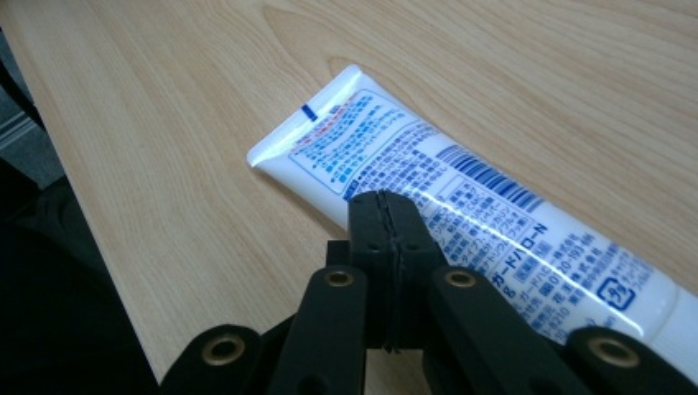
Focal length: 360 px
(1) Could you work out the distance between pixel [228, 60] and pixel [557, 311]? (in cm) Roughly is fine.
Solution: 18
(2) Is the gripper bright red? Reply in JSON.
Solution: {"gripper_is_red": false, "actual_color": "black"}
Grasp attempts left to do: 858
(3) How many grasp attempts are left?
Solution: 858 attempts
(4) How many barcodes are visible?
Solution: Just one
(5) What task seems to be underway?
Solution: Grasping the tube on the table
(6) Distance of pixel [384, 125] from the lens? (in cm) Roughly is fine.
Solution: 14
